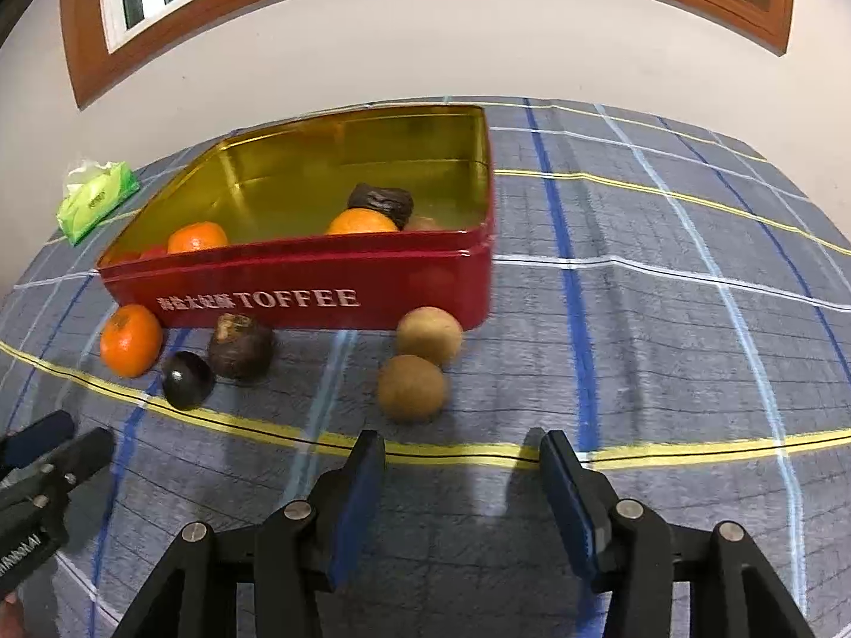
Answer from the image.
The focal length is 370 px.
**How much is the width of the brown round fruit at pixel [414, 386]? (in inches) Answer in JSON.**
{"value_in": 1.0}

